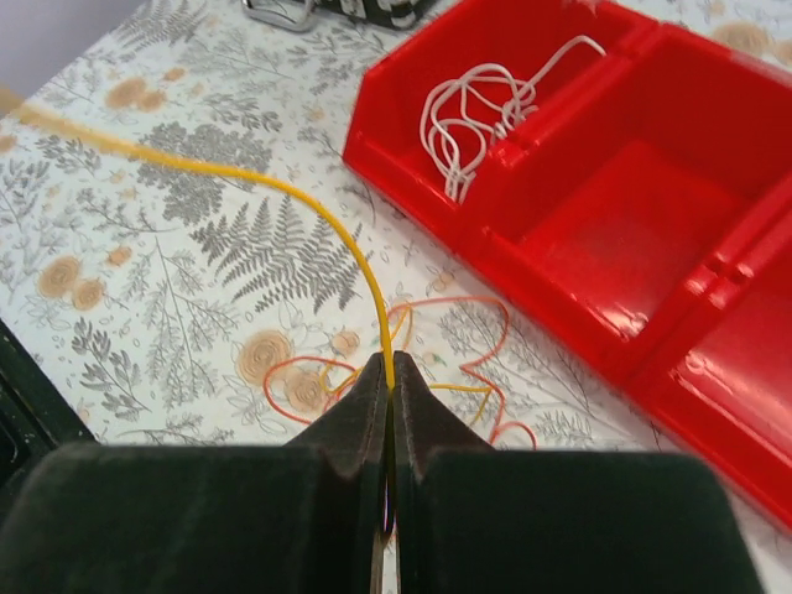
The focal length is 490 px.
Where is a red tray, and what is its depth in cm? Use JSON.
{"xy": [620, 217], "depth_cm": 31.9}
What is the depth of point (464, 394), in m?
0.29
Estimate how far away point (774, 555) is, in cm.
22.8
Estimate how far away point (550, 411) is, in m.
0.28
